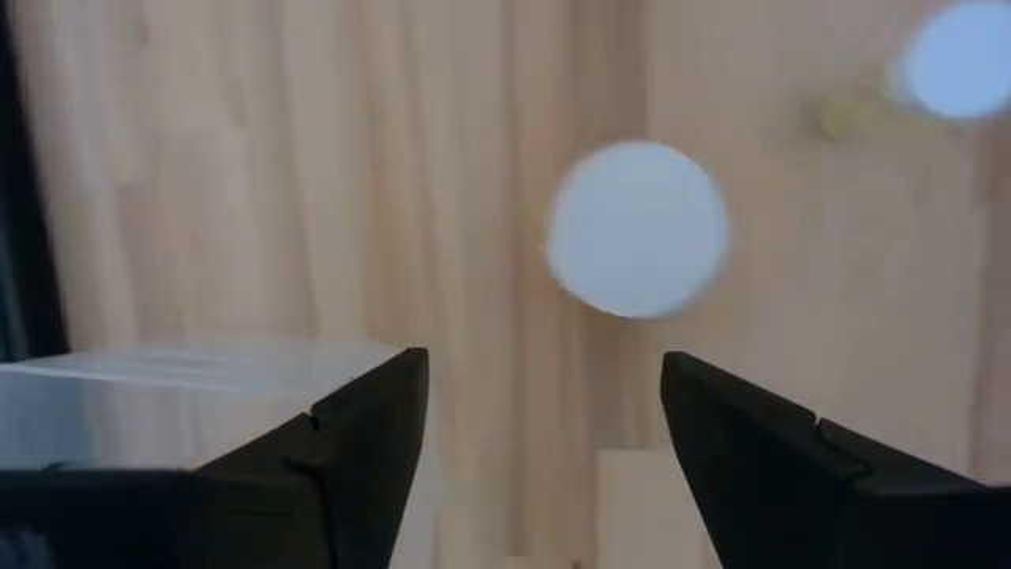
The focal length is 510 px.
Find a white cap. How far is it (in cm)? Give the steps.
Location: (637, 245)
Edge pixels: (561, 191), (718, 269)
Apparent size = sqrt((718 - 561)^2 + (269 - 191)^2) = 175 px
Real size ≈ 4.3 cm
Depth = focal length * real size / apparent size = 510 * 4.3 / 175 = 12.5 cm
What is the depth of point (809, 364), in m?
0.186
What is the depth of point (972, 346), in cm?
17.6
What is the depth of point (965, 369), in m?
0.178
